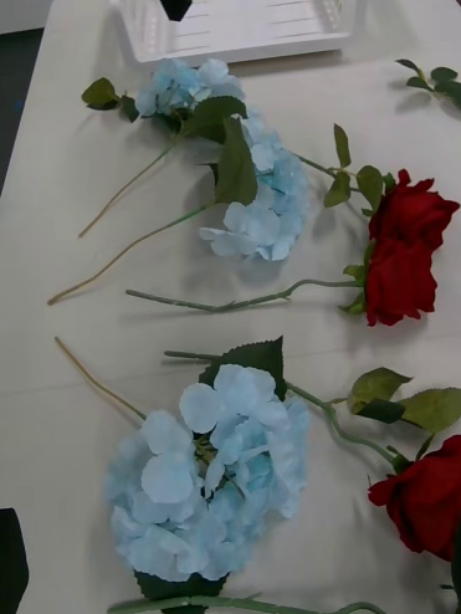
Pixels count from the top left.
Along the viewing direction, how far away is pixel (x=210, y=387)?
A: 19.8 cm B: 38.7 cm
B: 38.7 cm
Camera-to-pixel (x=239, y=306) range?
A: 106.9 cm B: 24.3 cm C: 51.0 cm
C: 51.0 cm
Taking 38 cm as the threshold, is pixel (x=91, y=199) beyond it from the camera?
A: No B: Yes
B: Yes
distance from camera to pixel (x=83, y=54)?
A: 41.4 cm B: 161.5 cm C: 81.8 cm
C: 81.8 cm
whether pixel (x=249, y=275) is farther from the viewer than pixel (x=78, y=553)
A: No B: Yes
B: Yes
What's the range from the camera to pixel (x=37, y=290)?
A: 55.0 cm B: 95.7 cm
A: 55.0 cm
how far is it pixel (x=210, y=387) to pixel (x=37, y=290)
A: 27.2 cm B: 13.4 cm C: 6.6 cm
A: 27.2 cm
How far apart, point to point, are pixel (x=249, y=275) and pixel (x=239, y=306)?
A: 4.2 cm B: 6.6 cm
A: 4.2 cm
